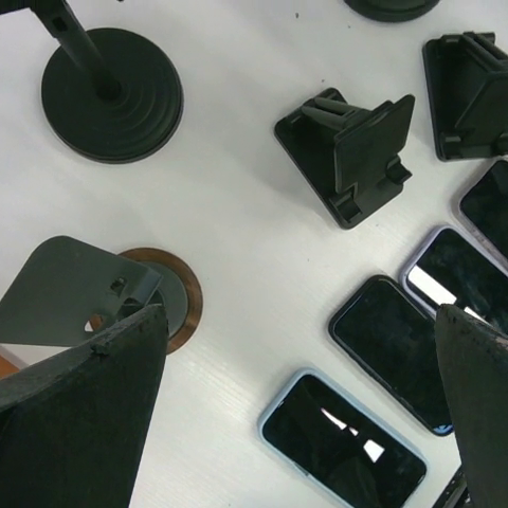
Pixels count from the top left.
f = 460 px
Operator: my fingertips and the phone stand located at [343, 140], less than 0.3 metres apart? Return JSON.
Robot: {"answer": true}
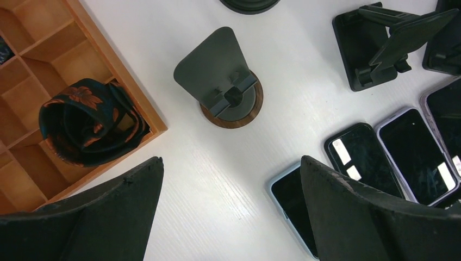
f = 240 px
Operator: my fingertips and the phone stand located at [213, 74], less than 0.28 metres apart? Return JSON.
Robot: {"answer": true}
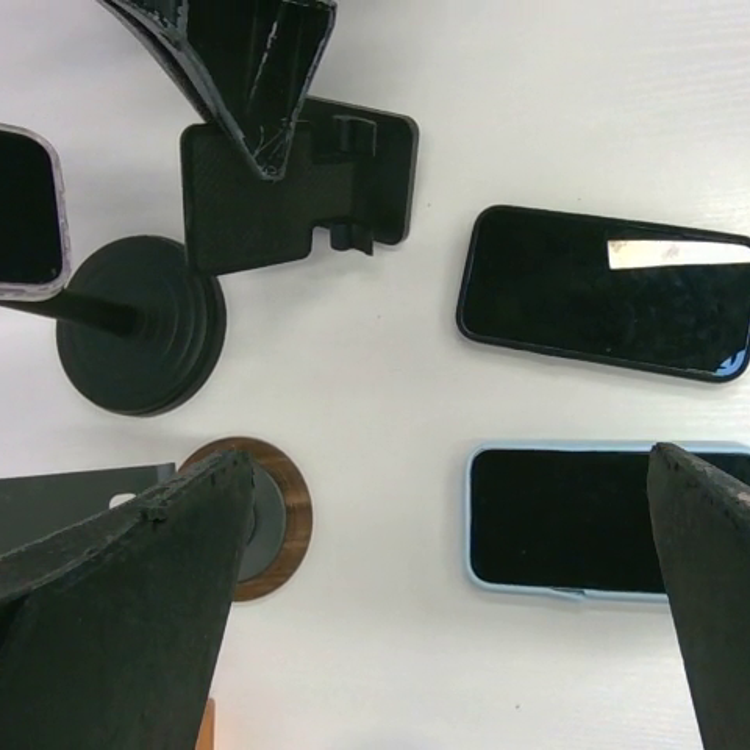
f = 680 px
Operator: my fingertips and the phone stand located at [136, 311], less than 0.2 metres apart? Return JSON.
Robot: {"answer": false}
